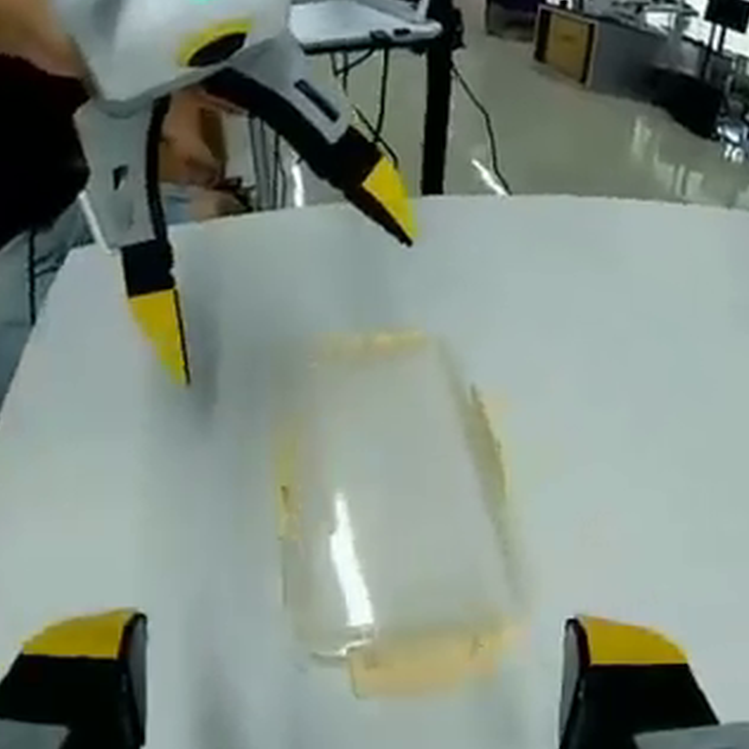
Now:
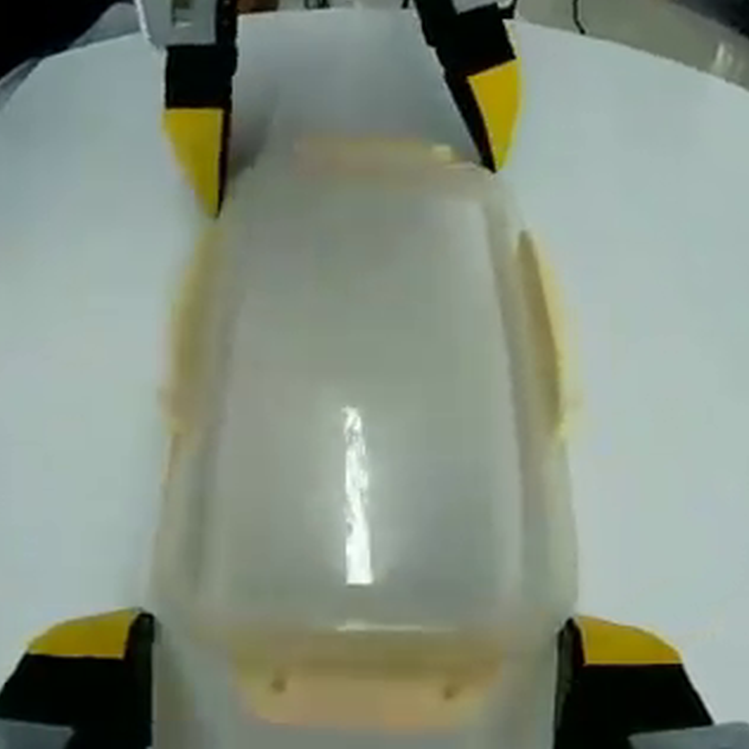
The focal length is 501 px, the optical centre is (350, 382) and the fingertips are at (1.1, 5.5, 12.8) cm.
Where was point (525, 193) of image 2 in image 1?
[469, 351]
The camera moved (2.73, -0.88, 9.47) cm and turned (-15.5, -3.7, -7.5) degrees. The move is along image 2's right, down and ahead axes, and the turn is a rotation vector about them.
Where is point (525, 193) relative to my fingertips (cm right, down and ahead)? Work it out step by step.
In image 1: (469, 351)
Lens distortion: too large to triangulate
Depth by eye ≈ 19.1 cm
Right of the camera ≈ 7.4 cm
Down from the camera ≈ -8.0 cm
Offset = (right, down, depth) - fingertips = (7.4, -8.0, 19.1) - (1.1, 5.5, 12.8) = (6.3, -13.5, 6.3) cm
Between the fingers? no
